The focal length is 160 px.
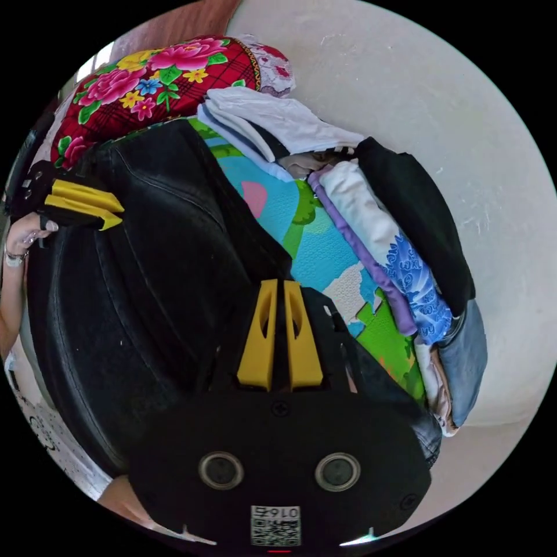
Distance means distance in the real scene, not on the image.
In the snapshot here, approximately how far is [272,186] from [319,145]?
0.163 m

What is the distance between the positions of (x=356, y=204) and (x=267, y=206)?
188mm

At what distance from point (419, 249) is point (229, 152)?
52.0 centimetres

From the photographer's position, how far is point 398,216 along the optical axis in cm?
26.8

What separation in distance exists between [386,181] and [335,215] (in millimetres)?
145

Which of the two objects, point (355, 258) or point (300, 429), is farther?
point (355, 258)

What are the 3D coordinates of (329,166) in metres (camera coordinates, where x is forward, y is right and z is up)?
(0.358, 0.127, 0.312)

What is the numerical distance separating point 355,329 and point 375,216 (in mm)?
232

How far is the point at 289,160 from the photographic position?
311 millimetres

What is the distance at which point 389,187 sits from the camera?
26.2 cm

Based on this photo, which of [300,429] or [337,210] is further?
[337,210]

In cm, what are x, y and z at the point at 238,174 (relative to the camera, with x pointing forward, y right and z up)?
(33.2, -10.3, 26.0)

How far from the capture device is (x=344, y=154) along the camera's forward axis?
39.1cm

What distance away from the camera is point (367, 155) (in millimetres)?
266

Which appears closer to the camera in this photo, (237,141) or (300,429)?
(300,429)

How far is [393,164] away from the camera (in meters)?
0.254

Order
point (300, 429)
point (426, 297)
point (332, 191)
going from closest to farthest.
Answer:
point (300, 429) < point (426, 297) < point (332, 191)

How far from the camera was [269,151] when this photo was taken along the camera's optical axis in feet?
0.929

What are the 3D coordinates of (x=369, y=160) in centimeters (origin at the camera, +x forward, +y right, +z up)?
(26.7, 19.6, 27.3)

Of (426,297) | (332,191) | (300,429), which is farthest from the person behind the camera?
(332,191)

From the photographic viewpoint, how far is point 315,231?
0.349m

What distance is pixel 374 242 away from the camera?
0.955ft

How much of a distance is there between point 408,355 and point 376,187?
0.433 m
